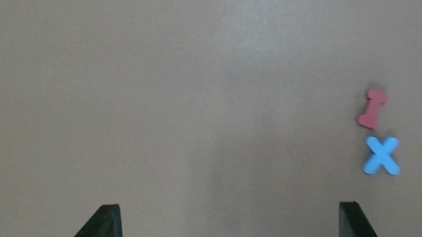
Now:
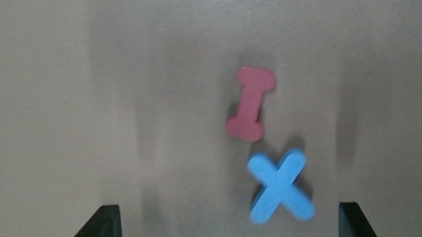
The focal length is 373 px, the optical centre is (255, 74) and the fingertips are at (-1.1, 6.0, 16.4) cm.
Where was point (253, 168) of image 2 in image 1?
[369, 143]
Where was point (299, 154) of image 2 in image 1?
[396, 139]
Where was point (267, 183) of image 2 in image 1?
[376, 152]
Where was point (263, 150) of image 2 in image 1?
[375, 134]
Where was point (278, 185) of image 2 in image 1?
[382, 154]
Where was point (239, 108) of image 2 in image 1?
[366, 110]
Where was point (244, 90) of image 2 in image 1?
[370, 101]
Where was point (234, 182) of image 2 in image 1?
[356, 150]
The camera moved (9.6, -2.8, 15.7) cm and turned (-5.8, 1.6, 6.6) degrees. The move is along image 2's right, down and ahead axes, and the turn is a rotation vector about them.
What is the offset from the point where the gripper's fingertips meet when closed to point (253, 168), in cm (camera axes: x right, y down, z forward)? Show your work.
In image 1: (369, 143)
Lens distortion: small
With the camera's turn undone = (369, 143) rotated by (5.8, -1.6, -6.6) degrees = (361, 92)
Shift in x = 361 − 253 = 108 px
Pixels from centre = 361 − 255 = 106 px
Depth = (focal length × move right − pixels from centre × move ahead) ÷ shift = (373 × 9.6 − 106 × 15.7) ÷ 108 = (3580.8 − 1664.2) ÷ 108 = 1916.6 ÷ 108 = 17.7 cm
Right of the camera = (x − centre x) × depth ÷ focal length = (253 − 255) × 17.7 ÷ 373 = -0.1 cm
Down from the camera = (y − centre y) × depth ÷ focal length = (168 − 74) × 17.7 ÷ 373 = 4.5 cm
From the fingertips = (right, down, depth) − fingertips = (-0.1, 4.5, 17.7) − (-1.1, 6.0, 16.4) = (1.0, -1.5, 1.3) cm
Is that point where the fingertips would close? no
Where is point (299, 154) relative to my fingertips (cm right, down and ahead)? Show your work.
In image 1: (396, 139)
Lens distortion: small
With the camera's turn undone = (396, 139) rotated by (5.8, -1.6, -6.6) degrees = (387, 85)
Shift in x = 387 − 299 = 88 px
Pixels from centre = 387 − 255 = 132 px
Depth = (focal length × move right − pixels from centre × move ahead) ÷ shift = (373 × 9.6 − 132 × 15.7) ÷ 88 = (3580.8 − 2072.4) ÷ 88 = 1508.4 ÷ 88 = 17.1 cm
Right of the camera = (x − centre x) × depth ÷ focal length = (299 − 255) × 17.1 ÷ 373 = 2.0 cm
Down from the camera = (y − centre y) × depth ÷ focal length = (154 − 74) × 17.1 ÷ 373 = 3.7 cm
From the fingertips = (right, down, depth) − fingertips = (2.0, 3.7, 17.1) − (-1.1, 6.0, 16.4) = (3.1, -2.3, 0.7) cm
Is that point where the fingertips would close? no
